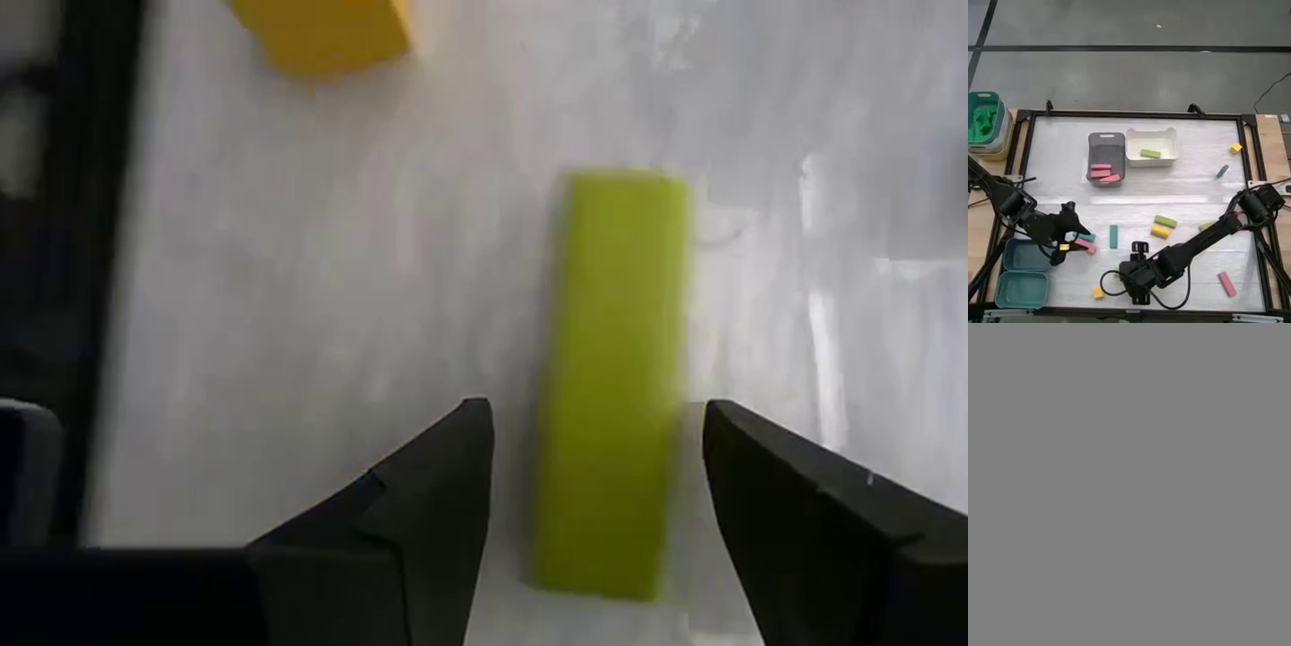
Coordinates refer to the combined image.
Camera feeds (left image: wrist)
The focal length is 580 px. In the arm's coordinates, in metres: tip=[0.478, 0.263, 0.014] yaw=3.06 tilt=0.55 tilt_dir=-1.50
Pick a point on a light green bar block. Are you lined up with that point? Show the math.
Light green bar block: at (615, 379)
Going straight down, the gripper lands at: (598, 421)
Error right in the picture ≈ 0.003 m
Error up in the picture ≈ 0.007 m
Picture right, in the arm's axes = (cos(yaw), sin(yaw)) = (cos(3.06), sin(3.06)) = (-0.997, 0.082)
Picture up, in the arm's axes = (-sin(yaw), cos(yaw)) = (-0.082, -0.997)
Move = error right × picture right + error up × picture up = 0.003 × (-0.997, 0.082) + 0.007 × (-0.082, -0.997) = (-0.004, -0.007) m
New position = tip + move = (0.478, 0.263) + (-0.004, -0.007) = (0.474, 0.256) m
Distance to move = √((-0.004)² + (-0.007)²) = 0.008 m
Lined up (within 0.02 m)? 0.008 < 0.02, so yes
